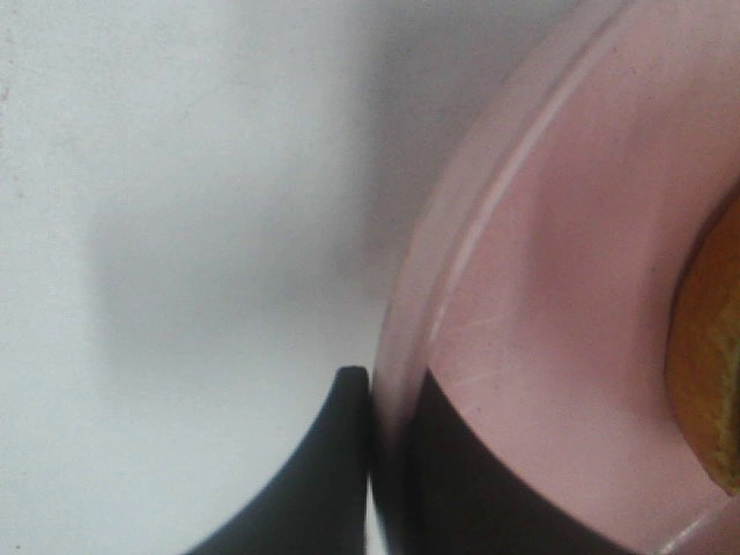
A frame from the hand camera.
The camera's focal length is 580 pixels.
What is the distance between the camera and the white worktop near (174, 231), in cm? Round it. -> roughly 13 cm
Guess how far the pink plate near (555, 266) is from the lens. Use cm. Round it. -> roughly 13 cm
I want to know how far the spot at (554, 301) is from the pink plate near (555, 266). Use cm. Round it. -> roughly 1 cm
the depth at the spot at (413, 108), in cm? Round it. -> roughly 14 cm
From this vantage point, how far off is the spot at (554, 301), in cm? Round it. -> roughly 13 cm
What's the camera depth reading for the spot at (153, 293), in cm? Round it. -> roughly 14 cm
